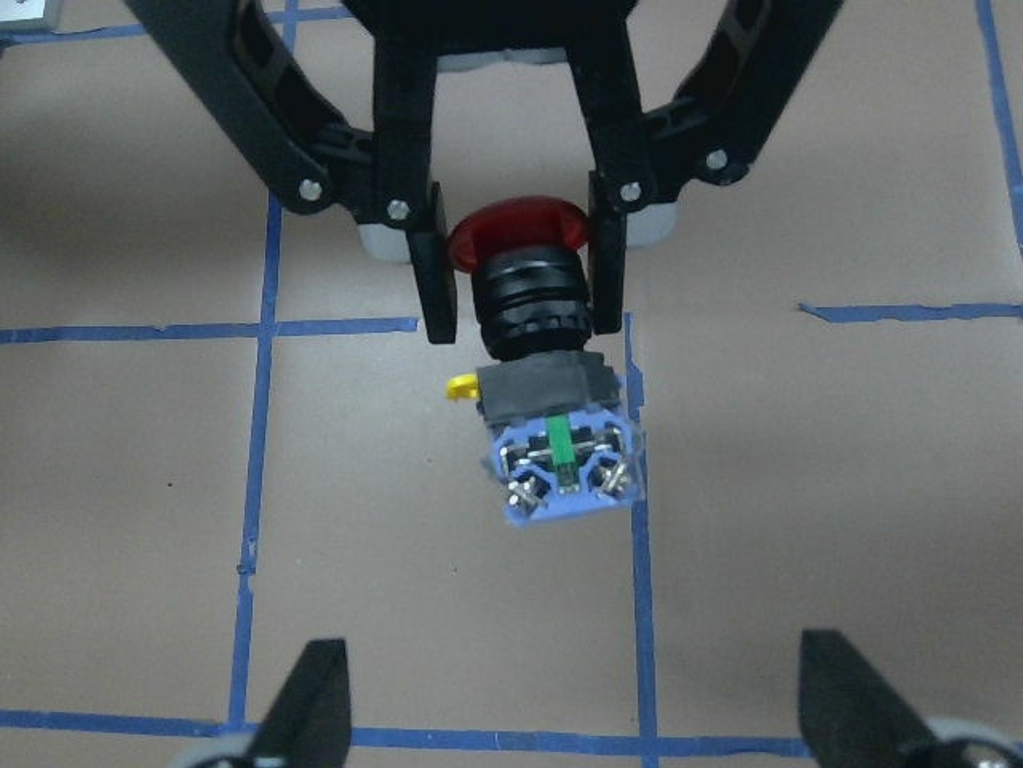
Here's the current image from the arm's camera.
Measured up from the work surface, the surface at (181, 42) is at 335 mm.
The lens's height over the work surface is 449 mm.
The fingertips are 279 mm off the work surface.
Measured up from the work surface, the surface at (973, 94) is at 0 mm.
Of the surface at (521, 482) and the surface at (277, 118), the surface at (277, 118) is higher.
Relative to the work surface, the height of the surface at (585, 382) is 276 mm.
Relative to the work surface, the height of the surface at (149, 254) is 0 mm.
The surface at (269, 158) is 312 mm above the work surface.
